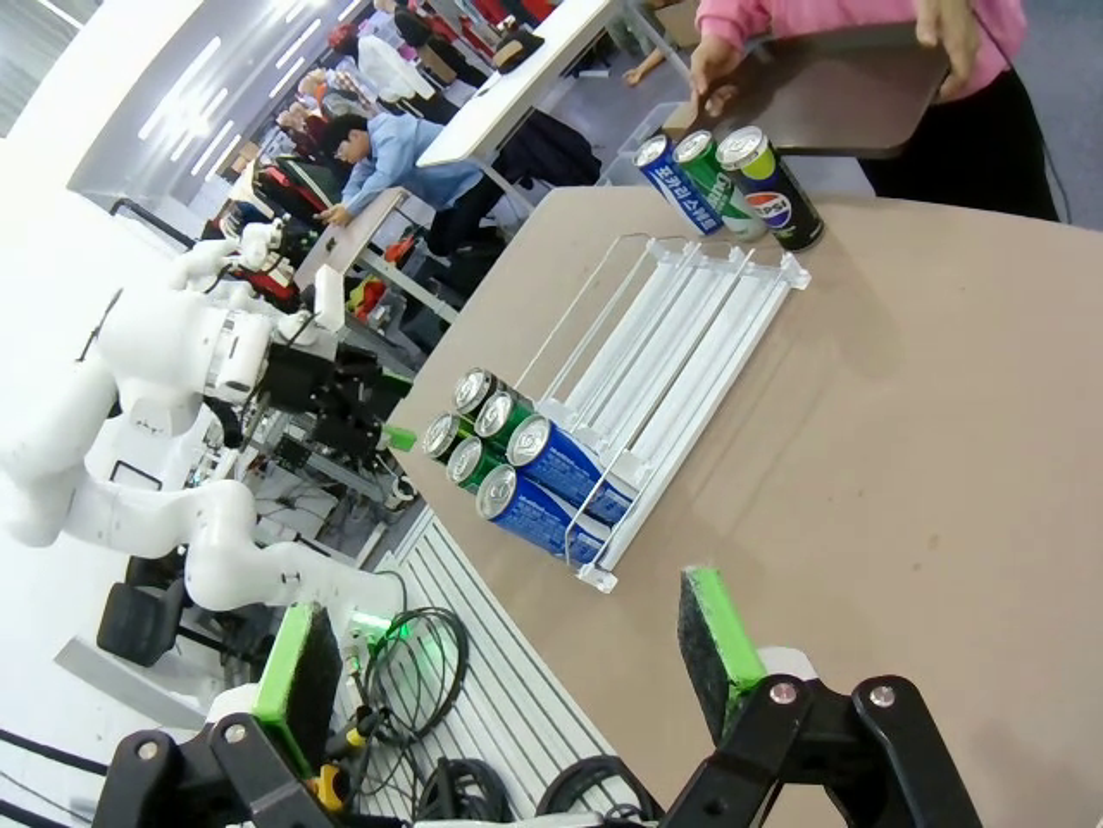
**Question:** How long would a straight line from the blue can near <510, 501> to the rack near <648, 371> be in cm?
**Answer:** 25.2

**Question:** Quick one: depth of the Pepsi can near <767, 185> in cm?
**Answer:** 55.9

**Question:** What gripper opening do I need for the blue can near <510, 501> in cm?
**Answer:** 4.8

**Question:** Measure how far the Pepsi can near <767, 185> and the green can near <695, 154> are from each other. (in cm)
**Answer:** 10.8

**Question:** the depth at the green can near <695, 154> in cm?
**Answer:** 62.9

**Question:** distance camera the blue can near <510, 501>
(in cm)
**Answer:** 52.9

